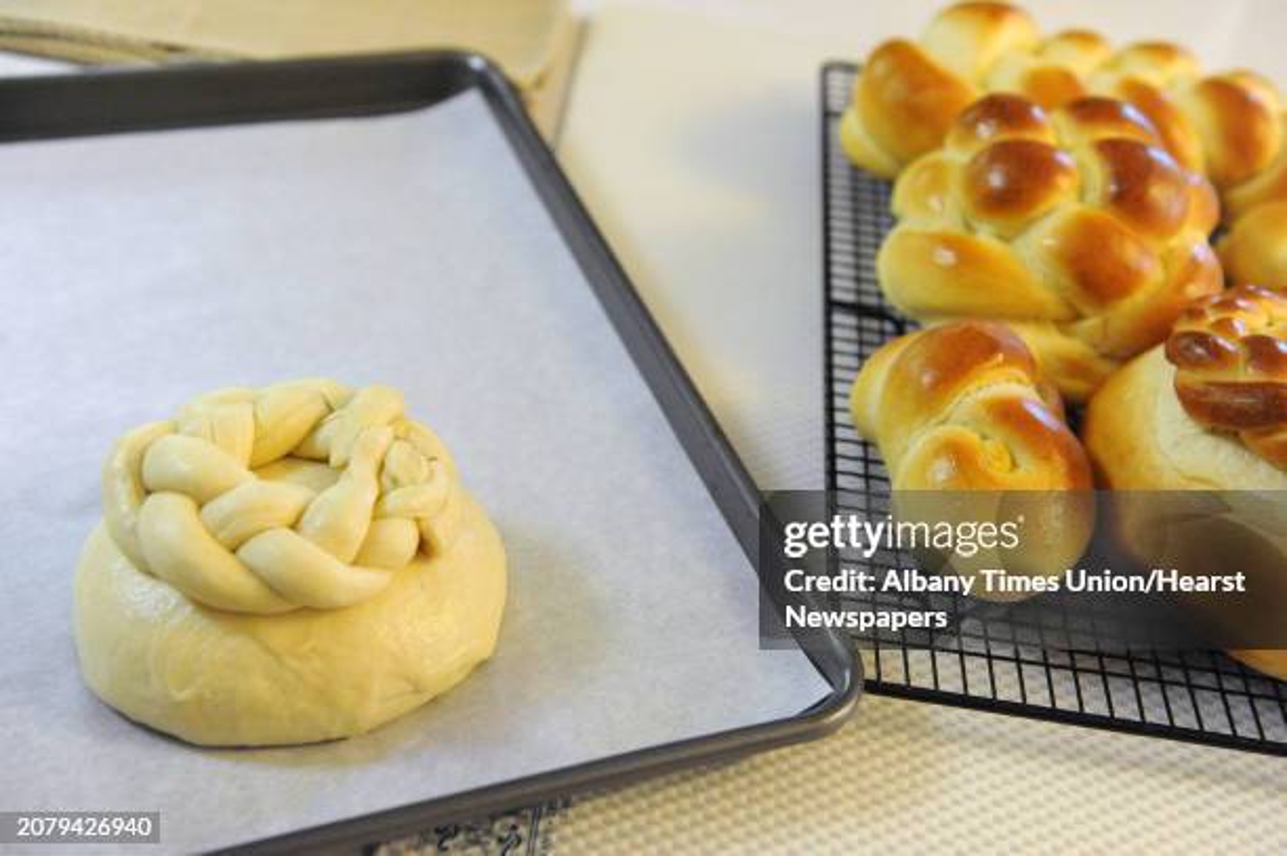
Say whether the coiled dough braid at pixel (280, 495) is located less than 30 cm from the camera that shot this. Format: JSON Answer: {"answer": false}
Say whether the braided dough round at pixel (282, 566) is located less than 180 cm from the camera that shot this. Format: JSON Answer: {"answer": true}
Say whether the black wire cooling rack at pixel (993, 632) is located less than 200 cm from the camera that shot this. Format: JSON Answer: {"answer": true}
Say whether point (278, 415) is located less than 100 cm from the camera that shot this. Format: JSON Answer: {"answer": true}
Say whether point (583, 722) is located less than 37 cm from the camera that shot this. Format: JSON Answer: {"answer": false}
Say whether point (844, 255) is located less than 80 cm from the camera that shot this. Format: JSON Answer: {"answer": false}
